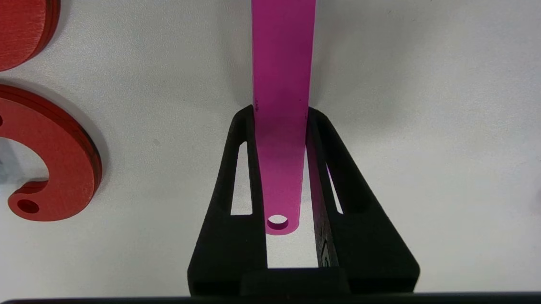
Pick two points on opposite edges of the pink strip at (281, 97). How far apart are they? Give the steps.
Real size ≈ 1.8 cm
Edges: (254, 97), (308, 97)
Size in pixels = 308 − 254 = 54 px
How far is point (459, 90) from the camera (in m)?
0.123
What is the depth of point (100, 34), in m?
0.111
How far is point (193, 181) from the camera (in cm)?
14.9
